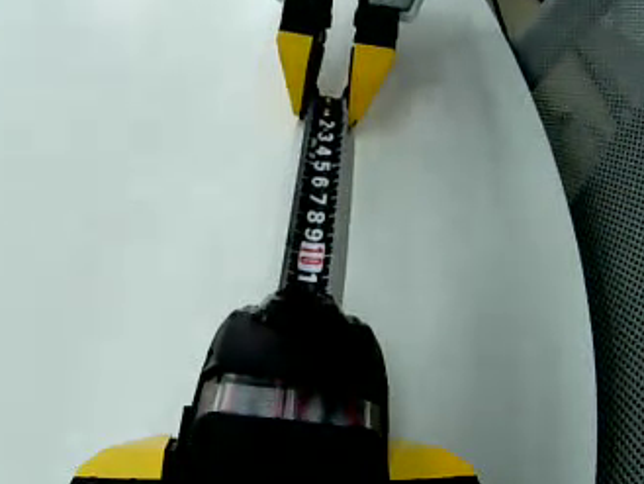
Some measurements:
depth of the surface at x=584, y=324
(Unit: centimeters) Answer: 18.1 centimeters from the camera.
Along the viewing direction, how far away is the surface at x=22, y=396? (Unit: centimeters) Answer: It's about 14.2 centimeters away.
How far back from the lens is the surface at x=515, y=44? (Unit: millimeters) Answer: It's roughly 319 millimeters from the lens.
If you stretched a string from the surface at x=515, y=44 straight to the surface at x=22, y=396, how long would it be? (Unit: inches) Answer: Just about 17.2 inches.
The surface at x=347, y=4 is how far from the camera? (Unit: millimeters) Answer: Somewhere near 316 millimeters.
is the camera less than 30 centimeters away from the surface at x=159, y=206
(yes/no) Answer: Yes
